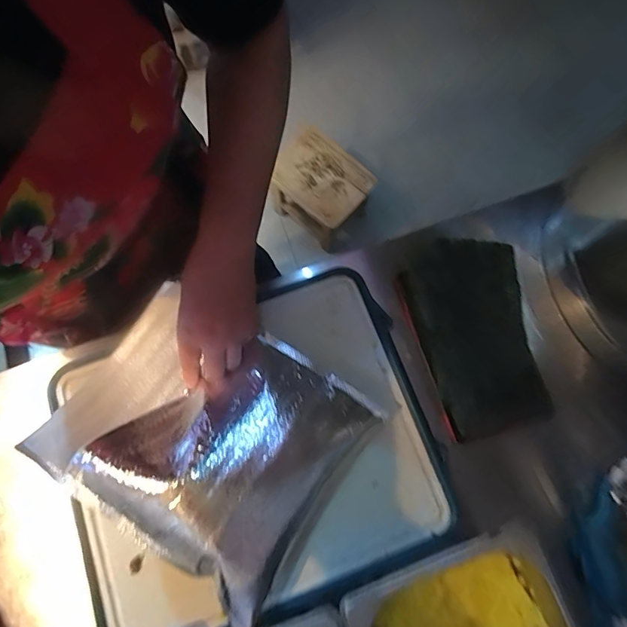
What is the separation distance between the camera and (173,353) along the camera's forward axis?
46.9cm

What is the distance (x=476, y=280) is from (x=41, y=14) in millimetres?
452

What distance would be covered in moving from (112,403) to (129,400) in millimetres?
18

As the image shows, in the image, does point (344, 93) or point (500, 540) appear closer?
point (500, 540)

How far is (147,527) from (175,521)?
30 mm

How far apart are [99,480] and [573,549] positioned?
18.66 inches

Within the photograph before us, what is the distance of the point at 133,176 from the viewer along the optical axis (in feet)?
0.92

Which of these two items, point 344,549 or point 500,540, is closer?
point 500,540

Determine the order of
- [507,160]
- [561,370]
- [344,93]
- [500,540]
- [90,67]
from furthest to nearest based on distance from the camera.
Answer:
1. [344,93]
2. [507,160]
3. [561,370]
4. [500,540]
5. [90,67]

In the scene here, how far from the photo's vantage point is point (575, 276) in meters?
0.47

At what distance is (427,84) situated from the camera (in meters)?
1.48

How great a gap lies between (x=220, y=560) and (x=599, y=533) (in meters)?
0.37

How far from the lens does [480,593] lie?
1.314 feet

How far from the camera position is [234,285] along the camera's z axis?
15.50 inches

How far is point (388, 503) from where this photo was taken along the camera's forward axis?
17.51 inches

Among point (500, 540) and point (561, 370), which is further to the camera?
point (561, 370)

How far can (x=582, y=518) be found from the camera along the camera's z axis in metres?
0.45

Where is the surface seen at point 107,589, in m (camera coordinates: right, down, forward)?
(-0.199, 0.265, 0.428)

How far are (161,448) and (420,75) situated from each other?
155.9 cm

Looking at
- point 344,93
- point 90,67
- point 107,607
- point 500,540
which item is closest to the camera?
point 90,67

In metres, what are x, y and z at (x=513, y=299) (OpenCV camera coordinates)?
(0.228, -0.017, 0.486)

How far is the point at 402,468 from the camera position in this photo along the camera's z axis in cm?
45.2

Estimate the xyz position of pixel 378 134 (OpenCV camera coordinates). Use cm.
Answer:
(25.1, -69.2, 160.9)
